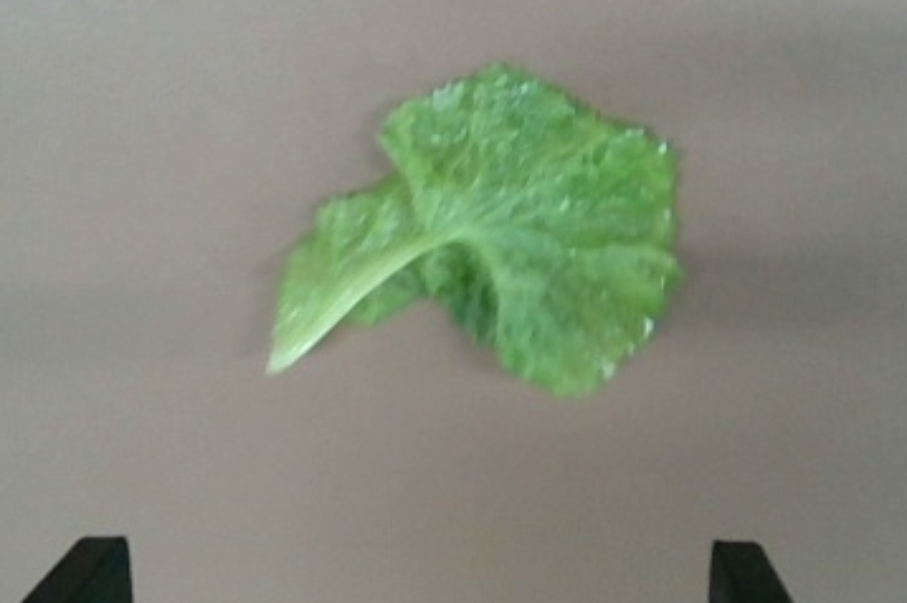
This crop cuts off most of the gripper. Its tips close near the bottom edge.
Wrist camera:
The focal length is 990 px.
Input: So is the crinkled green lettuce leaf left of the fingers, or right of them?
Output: right
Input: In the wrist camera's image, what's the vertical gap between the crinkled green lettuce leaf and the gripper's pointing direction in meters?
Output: up by 0.047
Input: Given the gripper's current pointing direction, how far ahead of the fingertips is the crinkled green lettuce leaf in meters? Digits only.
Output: 0.226
